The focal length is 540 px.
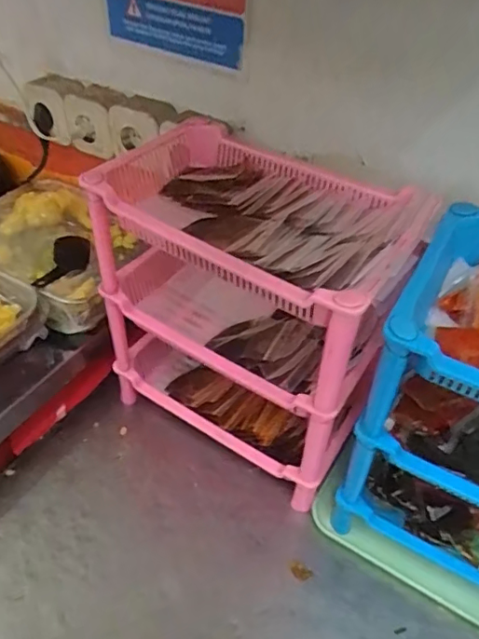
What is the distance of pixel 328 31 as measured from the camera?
55.7 cm

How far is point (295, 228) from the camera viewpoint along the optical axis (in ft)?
1.688

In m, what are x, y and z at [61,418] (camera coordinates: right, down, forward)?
(-0.239, 0.133, 0.727)

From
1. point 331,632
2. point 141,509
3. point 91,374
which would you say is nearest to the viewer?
point 331,632

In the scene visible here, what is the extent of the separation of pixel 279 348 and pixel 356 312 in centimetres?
16.7

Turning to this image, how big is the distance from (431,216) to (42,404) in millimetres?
510

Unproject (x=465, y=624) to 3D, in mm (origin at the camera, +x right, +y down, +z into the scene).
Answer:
(235, 318, 566)

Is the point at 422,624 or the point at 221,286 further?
the point at 221,286

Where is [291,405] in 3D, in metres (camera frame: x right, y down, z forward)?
(0.051, 0.085, 0.537)

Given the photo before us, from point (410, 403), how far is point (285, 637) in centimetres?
27.3

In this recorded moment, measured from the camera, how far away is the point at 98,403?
751 mm

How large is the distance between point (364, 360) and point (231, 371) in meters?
0.135

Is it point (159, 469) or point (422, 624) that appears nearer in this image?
point (422, 624)

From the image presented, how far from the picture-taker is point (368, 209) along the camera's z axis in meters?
0.540

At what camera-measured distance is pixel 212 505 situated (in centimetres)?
65.6

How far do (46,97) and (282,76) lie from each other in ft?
1.266

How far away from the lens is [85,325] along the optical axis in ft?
2.339

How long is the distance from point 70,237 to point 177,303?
0.782 feet

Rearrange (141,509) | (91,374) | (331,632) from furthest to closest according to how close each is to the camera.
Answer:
(91,374)
(141,509)
(331,632)

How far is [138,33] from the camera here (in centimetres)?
70.3

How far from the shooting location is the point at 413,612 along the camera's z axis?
578mm

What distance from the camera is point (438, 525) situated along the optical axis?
2.045 feet

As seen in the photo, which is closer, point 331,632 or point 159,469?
point 331,632
